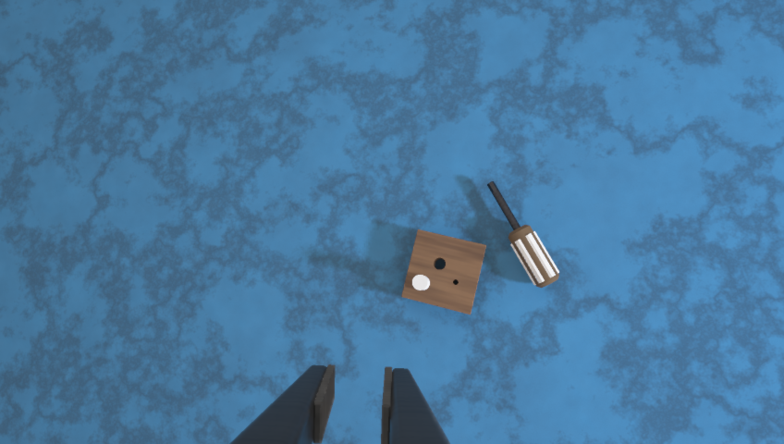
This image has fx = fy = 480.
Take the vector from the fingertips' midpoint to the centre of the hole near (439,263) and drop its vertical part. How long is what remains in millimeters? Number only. 54
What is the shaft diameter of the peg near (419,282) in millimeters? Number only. 14
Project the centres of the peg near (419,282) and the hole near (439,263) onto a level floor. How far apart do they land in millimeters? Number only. 25
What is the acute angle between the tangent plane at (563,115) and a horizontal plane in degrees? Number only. 0
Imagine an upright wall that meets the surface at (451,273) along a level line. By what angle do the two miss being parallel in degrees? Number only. 90
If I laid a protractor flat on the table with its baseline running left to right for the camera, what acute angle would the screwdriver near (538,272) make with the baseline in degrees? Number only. 62
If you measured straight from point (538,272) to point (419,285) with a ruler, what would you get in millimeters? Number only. 114
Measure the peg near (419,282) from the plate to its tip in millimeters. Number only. 29
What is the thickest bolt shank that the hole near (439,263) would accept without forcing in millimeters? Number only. 12
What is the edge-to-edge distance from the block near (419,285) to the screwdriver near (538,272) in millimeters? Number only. 23
